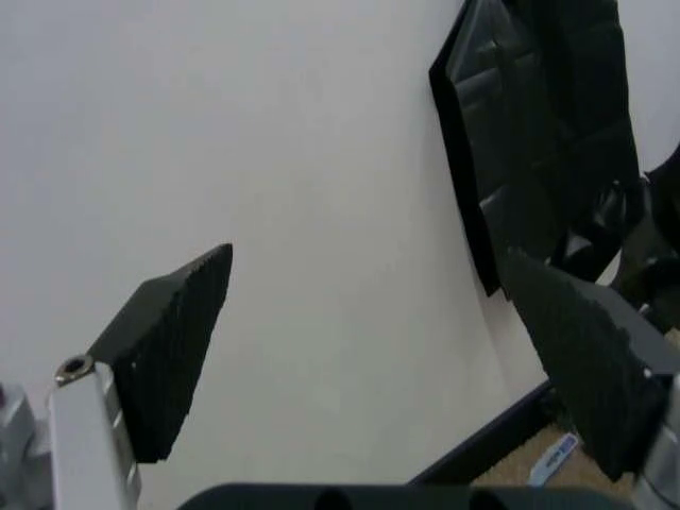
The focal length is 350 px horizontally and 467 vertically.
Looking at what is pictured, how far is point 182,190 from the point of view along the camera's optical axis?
40.1 centimetres

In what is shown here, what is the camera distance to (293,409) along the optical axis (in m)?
0.454

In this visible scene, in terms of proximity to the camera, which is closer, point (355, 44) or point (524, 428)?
point (355, 44)

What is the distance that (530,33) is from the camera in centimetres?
50.0

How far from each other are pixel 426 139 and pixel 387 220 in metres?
0.106

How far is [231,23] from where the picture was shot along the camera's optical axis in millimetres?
409

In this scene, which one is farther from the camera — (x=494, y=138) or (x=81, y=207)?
(x=494, y=138)

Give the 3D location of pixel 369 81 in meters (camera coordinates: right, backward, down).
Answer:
(0.041, -0.463, -0.177)

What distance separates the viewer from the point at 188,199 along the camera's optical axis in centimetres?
40.3

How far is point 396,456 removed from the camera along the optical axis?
505 millimetres

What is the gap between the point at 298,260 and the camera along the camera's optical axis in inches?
17.56

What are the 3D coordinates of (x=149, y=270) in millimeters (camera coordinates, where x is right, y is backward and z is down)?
(-218, -394, 12)

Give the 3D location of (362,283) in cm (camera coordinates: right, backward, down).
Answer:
(3.3, -47.4, 2.7)

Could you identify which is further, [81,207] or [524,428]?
[524,428]

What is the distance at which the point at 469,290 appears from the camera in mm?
527

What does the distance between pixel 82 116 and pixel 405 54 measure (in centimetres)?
39.7

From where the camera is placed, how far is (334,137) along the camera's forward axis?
1.485 feet

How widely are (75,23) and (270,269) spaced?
0.286 meters

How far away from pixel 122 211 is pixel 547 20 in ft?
1.984

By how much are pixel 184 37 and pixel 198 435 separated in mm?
354

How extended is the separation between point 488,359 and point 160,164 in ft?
1.666
